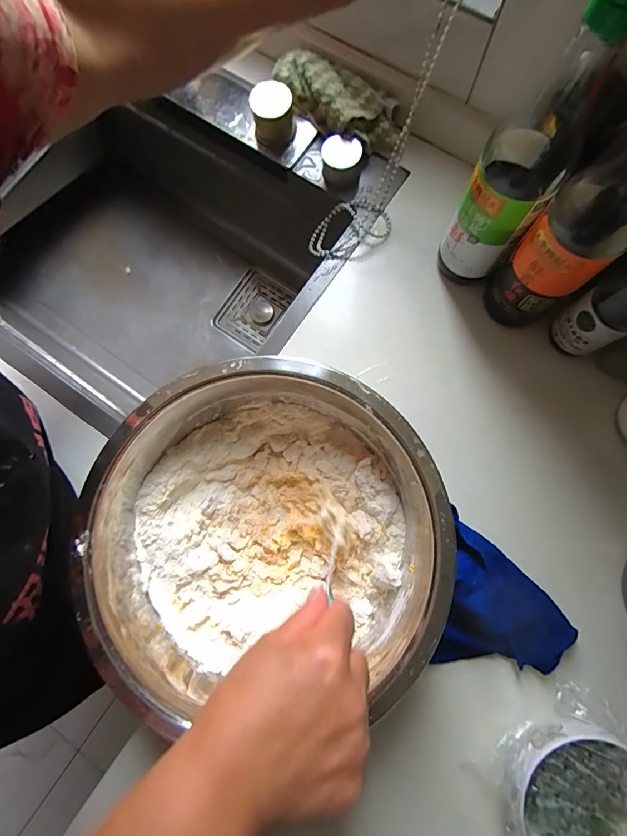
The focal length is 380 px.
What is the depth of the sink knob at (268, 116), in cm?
44.2
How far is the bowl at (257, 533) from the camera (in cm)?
32.9
